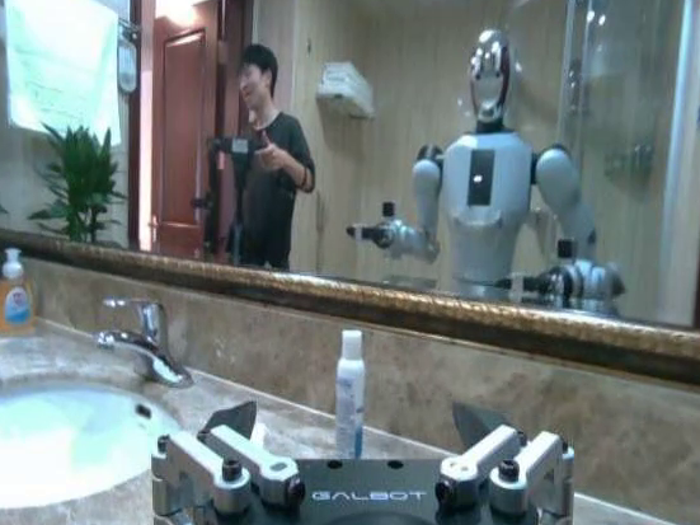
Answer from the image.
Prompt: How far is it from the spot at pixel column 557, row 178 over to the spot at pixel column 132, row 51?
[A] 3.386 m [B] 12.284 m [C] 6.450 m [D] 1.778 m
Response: [D] 1.778 m

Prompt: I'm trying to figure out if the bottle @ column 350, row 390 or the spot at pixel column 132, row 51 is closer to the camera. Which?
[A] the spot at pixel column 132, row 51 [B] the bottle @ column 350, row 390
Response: [B] the bottle @ column 350, row 390

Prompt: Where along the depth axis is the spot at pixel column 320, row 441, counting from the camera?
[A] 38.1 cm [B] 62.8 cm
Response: [B] 62.8 cm

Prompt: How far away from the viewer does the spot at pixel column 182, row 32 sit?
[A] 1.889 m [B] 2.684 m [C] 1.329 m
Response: [B] 2.684 m

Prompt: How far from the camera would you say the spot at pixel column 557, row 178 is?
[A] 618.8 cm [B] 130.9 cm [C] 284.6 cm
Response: [B] 130.9 cm

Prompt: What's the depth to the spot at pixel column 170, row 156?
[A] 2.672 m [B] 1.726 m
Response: [A] 2.672 m

